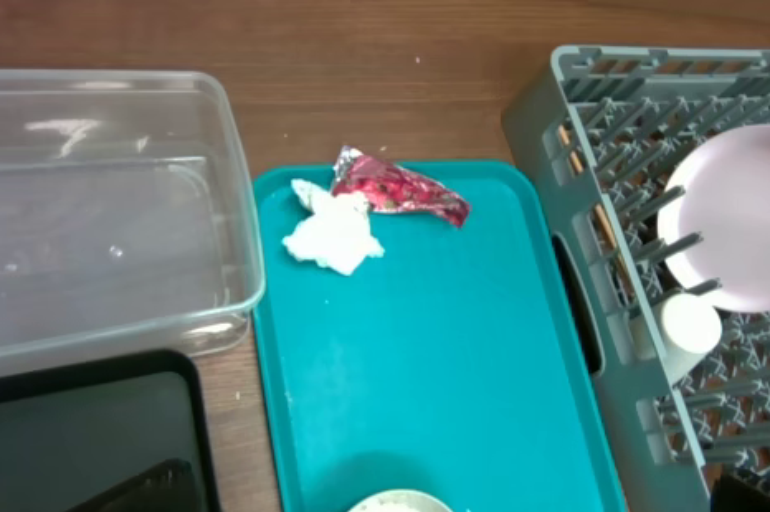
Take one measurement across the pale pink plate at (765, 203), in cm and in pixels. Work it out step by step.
Physical size: about 18.1 cm
Edges: (756, 126), (756, 311)
Apparent size = 311 - 126 = 185 px
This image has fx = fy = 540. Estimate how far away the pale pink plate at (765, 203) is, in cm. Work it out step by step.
Distance from the camera = focal length * physical size / apparent size = 540 * 18.1 / 185 = 52.8 cm
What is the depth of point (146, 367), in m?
0.406
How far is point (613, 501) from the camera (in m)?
0.516
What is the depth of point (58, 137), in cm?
40.9
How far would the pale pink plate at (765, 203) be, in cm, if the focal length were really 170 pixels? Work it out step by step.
Distance from the camera = focal length * physical size / apparent size = 170 * 18.1 / 185 = 16.6 cm
